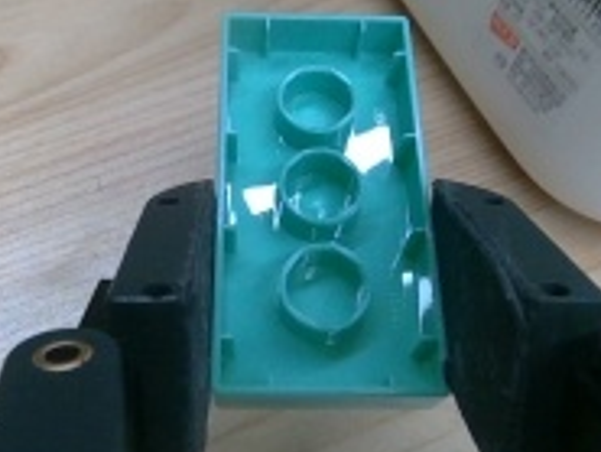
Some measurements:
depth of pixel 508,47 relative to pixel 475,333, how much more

About 2.7 inches.

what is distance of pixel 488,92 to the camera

Its depth is about 6.7 inches.

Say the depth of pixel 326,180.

Approximately 4.3 inches.

